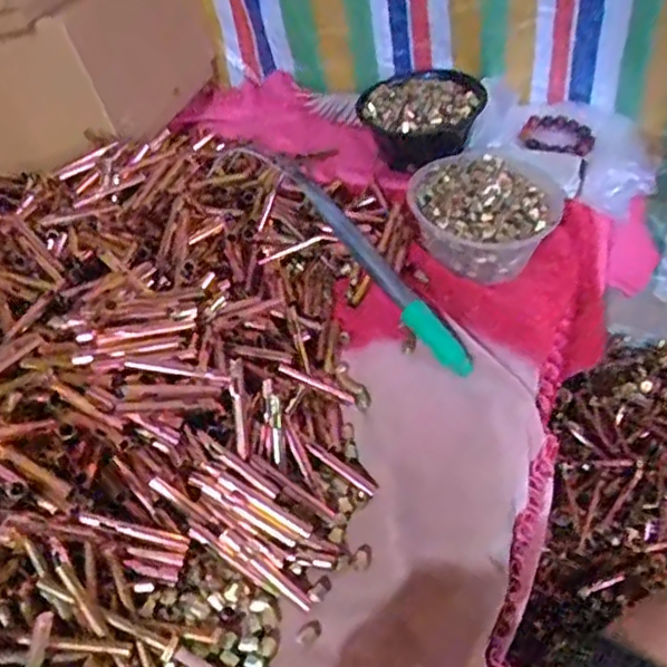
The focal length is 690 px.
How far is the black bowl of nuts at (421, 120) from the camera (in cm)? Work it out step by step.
Endpoints: (355, 105), (485, 105)
True size ≈ 16.9 cm
Size in pixels = 485 - 355 = 130 px
Depth = focal length * true size / size in pixels = 690 * 16.9 / 130 = 89.7 cm
